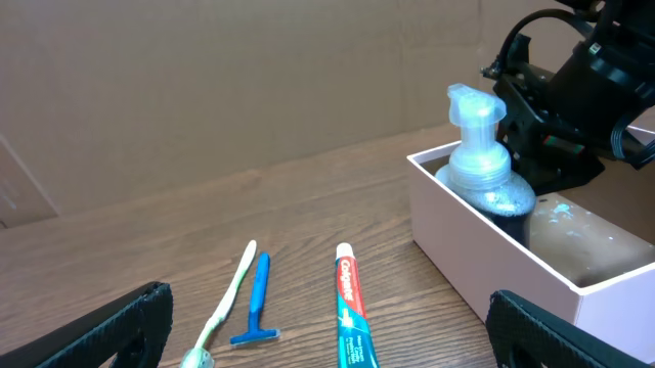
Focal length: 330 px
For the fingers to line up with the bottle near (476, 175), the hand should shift 11.5 centimetres to the right.
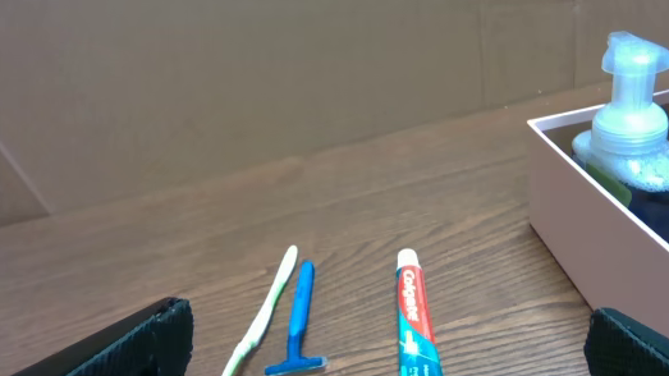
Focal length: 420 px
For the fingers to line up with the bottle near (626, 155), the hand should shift 14.7 centimetres to the right.
